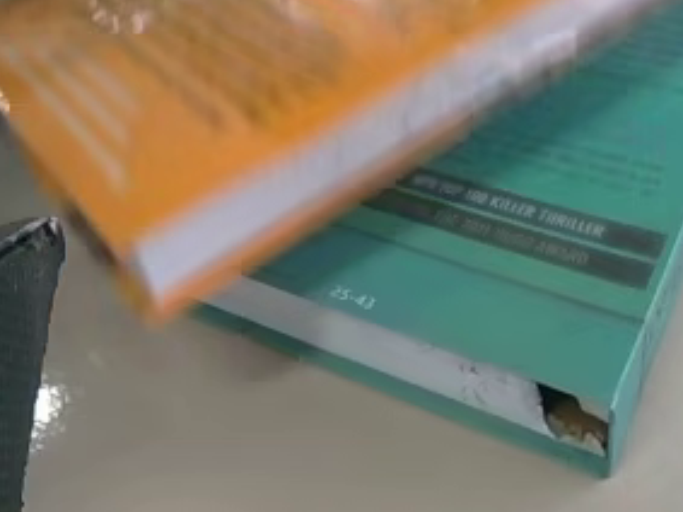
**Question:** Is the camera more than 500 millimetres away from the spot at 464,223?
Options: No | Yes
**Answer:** No

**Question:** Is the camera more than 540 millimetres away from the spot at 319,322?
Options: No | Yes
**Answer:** No

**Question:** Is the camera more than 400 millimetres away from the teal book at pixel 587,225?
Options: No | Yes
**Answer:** No

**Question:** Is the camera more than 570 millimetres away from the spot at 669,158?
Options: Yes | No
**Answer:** No

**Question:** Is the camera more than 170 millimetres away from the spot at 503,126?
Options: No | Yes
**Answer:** Yes

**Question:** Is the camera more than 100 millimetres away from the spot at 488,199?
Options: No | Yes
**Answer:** Yes

